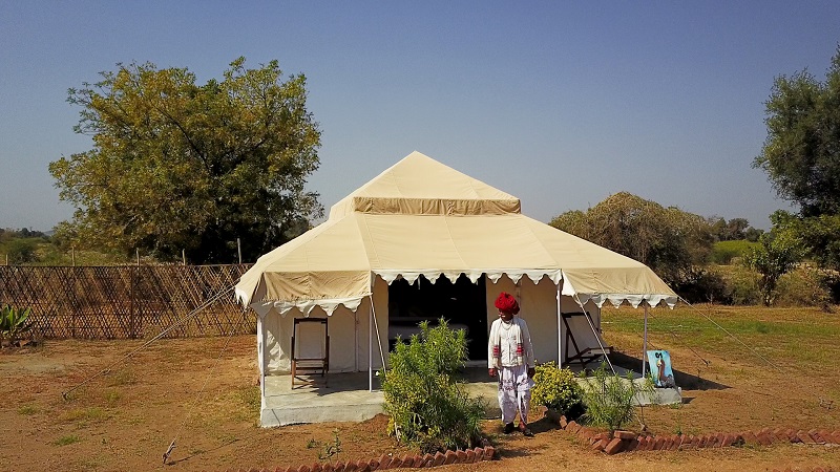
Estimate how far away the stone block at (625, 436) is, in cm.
672.3
